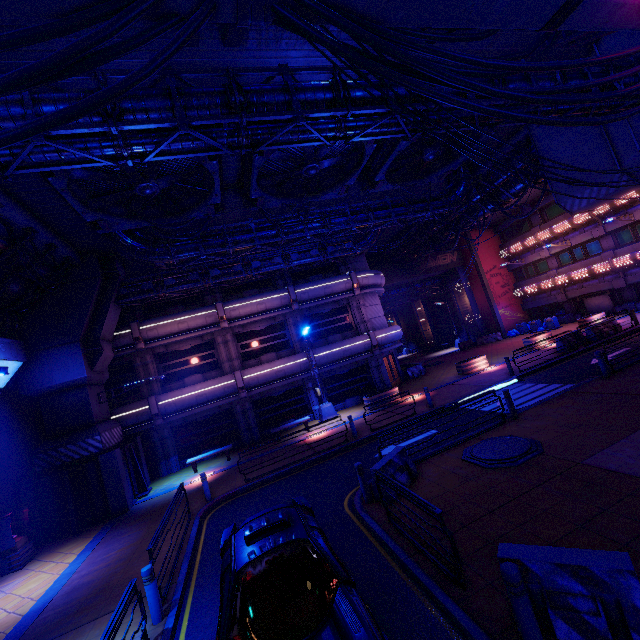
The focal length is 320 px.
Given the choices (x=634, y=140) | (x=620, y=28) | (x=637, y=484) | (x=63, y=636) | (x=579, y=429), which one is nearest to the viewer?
(x=620, y=28)

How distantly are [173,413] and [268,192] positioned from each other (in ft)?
46.6

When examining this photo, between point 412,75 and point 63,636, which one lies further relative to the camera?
point 63,636

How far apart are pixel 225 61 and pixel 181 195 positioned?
5661mm

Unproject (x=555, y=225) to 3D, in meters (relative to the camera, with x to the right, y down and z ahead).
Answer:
(22.23, -8.92, 30.20)

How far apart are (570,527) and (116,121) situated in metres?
11.3

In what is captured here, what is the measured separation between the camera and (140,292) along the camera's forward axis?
17.8 metres

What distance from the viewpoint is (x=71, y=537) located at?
13281 mm

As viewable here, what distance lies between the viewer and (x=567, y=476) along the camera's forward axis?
24.0 ft

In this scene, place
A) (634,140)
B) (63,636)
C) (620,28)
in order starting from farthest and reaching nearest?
(634,140)
(63,636)
(620,28)

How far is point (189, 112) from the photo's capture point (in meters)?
6.81

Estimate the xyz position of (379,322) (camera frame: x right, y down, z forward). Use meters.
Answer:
(4.67, 0.20, 25.12)

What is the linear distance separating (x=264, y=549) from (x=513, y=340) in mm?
32932

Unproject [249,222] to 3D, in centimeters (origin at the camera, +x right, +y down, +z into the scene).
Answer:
(-333, -460, 1509)

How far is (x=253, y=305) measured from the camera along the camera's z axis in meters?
21.5

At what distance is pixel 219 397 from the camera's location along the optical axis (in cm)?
2034

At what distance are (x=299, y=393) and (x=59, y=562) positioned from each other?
1409cm

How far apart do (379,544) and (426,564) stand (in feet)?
5.02

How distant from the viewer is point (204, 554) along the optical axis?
9.12 meters

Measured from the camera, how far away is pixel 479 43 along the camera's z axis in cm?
1077

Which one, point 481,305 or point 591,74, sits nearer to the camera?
point 591,74

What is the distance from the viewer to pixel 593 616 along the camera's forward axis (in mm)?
3848

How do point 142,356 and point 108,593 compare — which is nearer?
point 108,593
